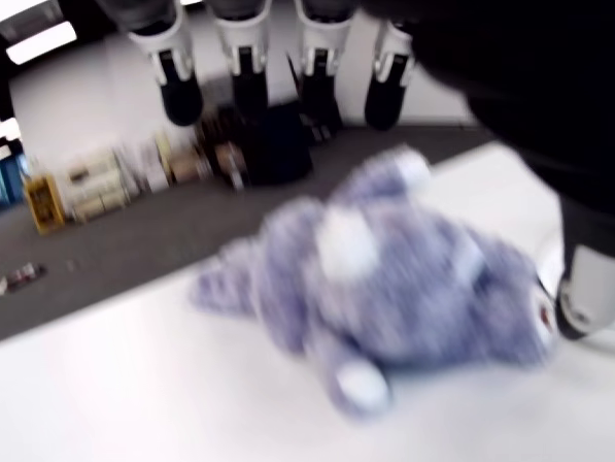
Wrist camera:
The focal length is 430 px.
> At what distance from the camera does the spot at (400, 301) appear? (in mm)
281 millimetres
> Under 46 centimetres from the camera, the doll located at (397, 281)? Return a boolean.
true
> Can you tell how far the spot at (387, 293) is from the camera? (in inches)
11.0 inches
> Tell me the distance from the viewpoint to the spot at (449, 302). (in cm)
28.6 centimetres
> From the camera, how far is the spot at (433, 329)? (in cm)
28.6 centimetres
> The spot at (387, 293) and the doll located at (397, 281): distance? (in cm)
1.0 centimetres
